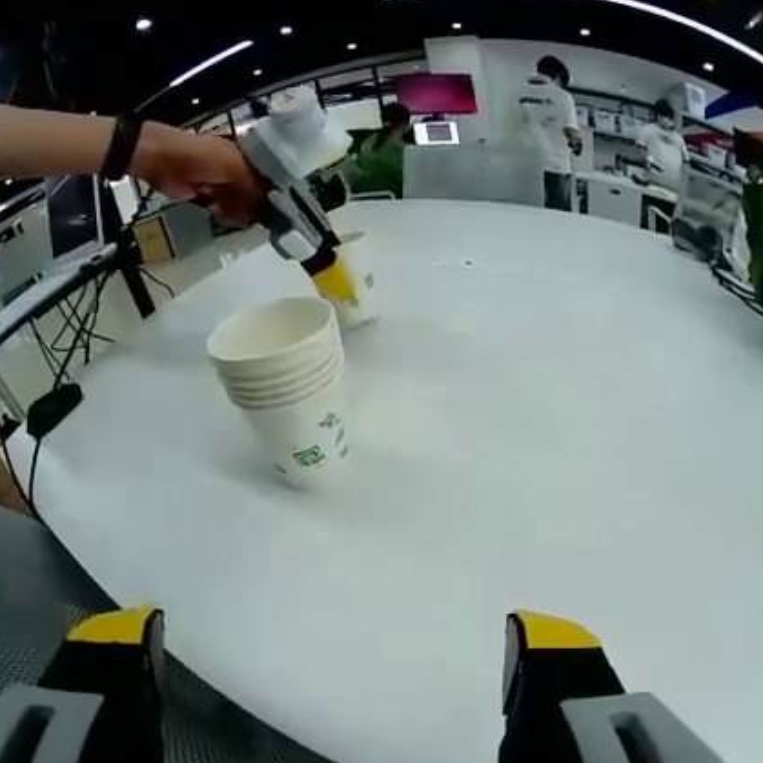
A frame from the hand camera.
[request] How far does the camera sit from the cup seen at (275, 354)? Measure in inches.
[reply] approximately 7.2 inches
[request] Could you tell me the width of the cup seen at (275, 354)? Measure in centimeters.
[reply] approximately 6.2 centimeters
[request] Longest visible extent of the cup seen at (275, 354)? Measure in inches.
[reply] approximately 4.9 inches
